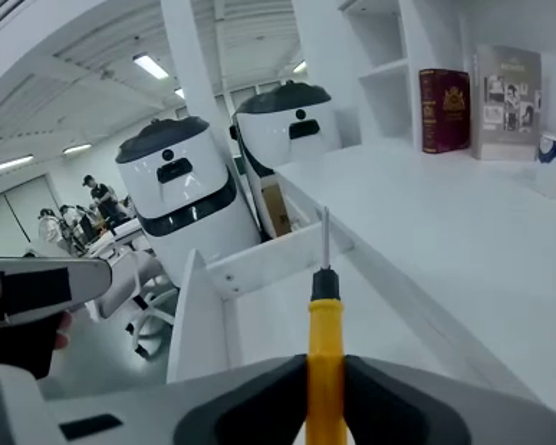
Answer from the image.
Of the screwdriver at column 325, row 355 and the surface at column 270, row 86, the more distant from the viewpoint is the surface at column 270, row 86.
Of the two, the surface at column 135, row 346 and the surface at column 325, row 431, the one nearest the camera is the surface at column 325, row 431.
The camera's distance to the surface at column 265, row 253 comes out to 39.9 centimetres.
